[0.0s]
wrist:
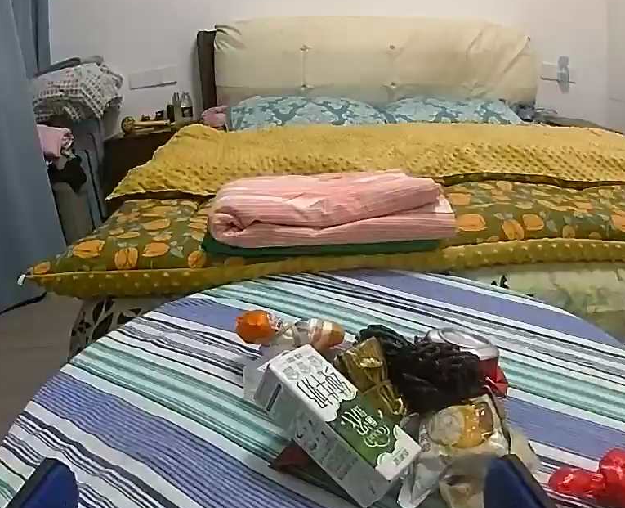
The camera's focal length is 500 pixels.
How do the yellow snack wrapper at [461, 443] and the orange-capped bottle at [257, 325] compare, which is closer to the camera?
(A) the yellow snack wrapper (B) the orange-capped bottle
(A)

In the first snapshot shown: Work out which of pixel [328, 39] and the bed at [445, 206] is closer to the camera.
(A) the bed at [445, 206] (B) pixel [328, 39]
(A)

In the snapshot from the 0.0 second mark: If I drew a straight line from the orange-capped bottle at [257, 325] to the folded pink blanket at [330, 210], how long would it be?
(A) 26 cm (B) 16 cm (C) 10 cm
(A)

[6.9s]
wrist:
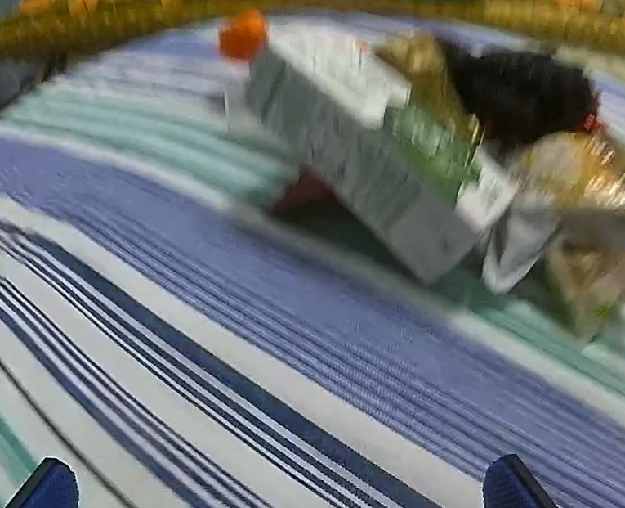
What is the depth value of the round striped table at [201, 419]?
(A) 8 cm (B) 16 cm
(B)

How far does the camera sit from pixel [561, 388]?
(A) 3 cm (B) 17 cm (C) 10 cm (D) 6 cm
(B)

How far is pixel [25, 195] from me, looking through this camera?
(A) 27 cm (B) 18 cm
(A)

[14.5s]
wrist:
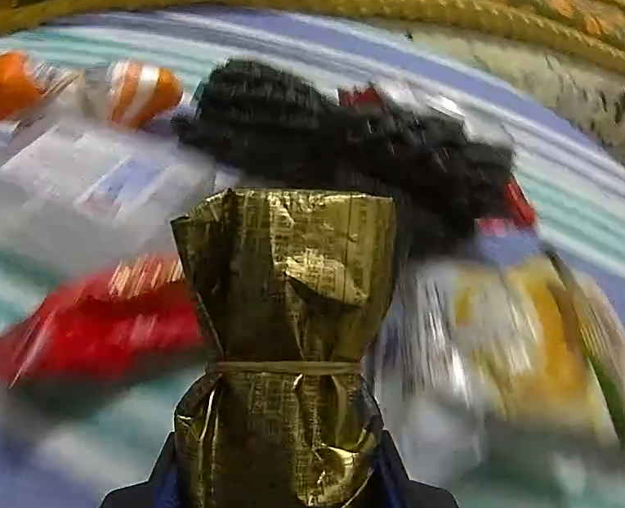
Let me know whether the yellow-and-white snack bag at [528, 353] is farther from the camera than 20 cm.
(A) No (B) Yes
(A)

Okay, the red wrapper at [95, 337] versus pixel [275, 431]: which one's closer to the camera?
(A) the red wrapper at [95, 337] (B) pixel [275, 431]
(B)

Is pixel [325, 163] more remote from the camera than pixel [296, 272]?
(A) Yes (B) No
(A)

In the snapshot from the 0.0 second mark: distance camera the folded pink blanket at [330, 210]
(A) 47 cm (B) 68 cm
(B)

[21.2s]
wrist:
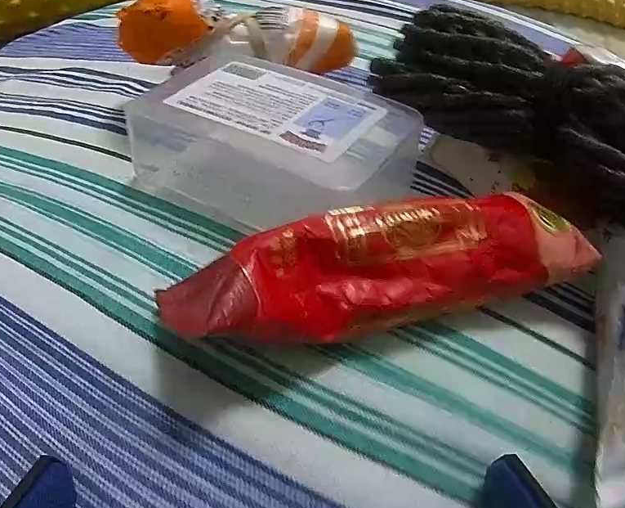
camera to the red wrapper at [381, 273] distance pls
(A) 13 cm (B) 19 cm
(A)

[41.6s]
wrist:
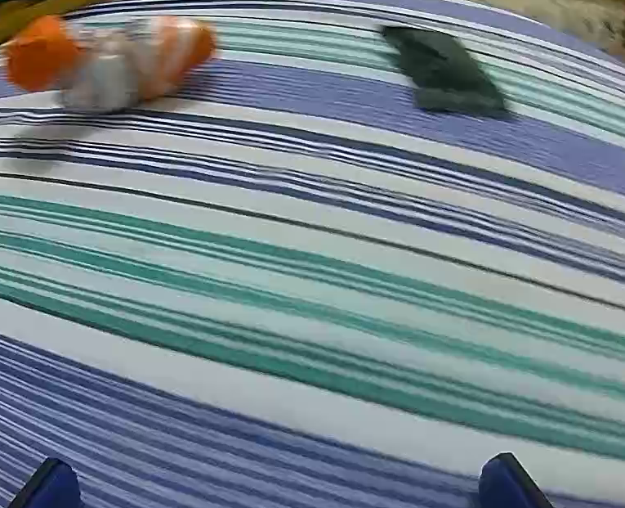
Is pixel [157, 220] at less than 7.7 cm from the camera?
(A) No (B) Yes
(A)

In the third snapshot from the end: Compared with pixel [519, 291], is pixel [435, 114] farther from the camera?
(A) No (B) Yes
(B)

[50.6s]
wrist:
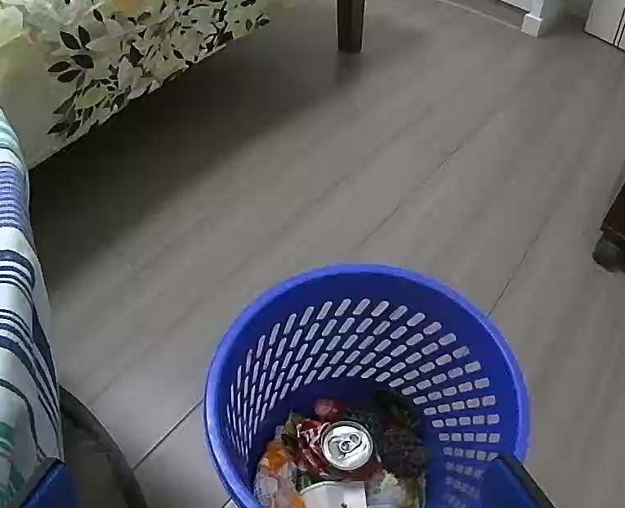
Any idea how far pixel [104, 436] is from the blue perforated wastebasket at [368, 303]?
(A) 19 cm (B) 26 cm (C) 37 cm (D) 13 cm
(C)

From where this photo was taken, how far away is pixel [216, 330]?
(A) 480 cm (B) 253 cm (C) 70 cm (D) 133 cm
(C)

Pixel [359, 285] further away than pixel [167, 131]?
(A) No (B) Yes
(A)

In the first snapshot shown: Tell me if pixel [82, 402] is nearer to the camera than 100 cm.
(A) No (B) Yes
(B)

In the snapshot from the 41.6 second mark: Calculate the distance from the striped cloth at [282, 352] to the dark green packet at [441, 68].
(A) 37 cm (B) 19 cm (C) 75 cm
(B)

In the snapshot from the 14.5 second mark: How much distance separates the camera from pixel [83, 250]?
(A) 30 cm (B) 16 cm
(B)

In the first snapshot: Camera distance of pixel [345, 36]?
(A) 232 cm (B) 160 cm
(A)

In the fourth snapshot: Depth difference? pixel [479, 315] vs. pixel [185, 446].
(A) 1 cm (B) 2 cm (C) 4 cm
(C)

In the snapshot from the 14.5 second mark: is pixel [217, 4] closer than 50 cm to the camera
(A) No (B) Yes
(B)

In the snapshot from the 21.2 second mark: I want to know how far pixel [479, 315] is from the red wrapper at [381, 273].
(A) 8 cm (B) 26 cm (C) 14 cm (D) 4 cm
(D)

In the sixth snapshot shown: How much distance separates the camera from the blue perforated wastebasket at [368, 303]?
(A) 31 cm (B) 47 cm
(B)

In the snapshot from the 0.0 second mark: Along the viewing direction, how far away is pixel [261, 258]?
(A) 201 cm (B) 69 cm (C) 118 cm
(B)

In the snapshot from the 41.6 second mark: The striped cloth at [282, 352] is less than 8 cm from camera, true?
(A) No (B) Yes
(A)

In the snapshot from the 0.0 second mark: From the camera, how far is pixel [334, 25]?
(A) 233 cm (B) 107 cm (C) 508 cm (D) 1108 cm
(A)

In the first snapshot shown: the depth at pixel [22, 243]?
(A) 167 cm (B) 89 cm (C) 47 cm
(A)

